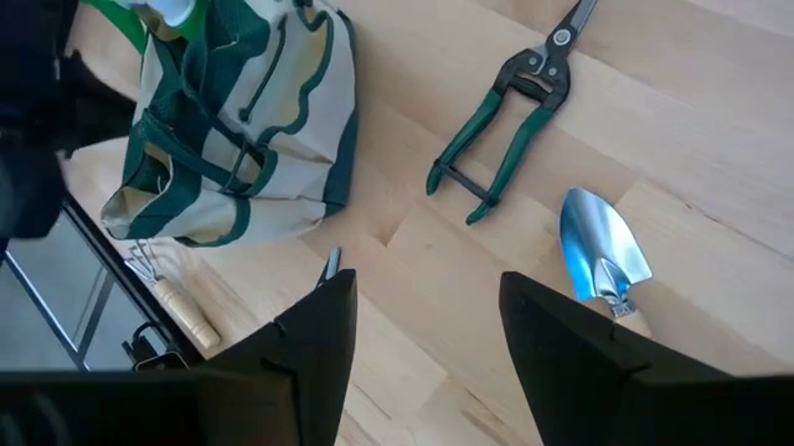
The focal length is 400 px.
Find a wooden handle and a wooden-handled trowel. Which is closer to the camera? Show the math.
Wooden handle: at (186, 310), depth ~ 41.4 cm
Wooden-handled trowel: at (602, 253), depth ~ 24.4 cm
Comparison: 24.4 < 41.4
Answer: wooden-handled trowel
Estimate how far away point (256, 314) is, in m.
0.389
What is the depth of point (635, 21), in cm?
24.0
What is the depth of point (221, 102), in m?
0.218
